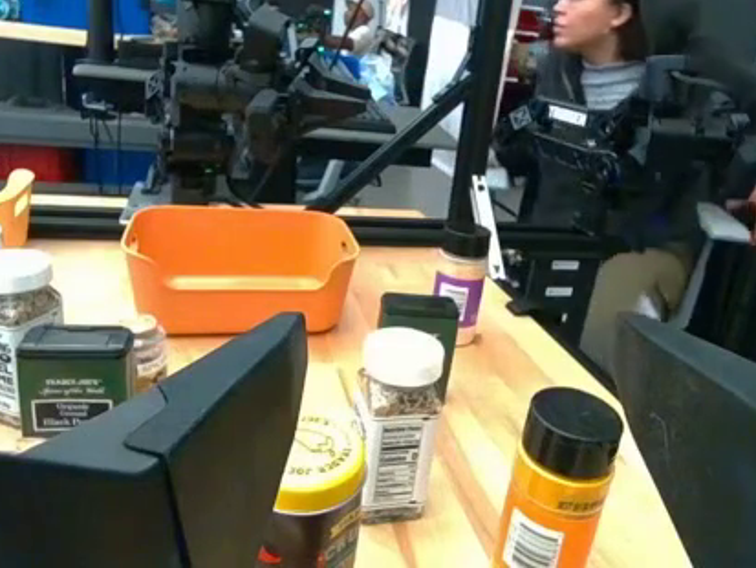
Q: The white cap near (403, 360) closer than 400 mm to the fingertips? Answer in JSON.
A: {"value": true}
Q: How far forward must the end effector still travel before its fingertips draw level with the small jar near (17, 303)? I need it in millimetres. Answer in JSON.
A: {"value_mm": 239}
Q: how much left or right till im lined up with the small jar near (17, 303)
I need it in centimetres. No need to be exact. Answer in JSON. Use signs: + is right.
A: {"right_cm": -25}
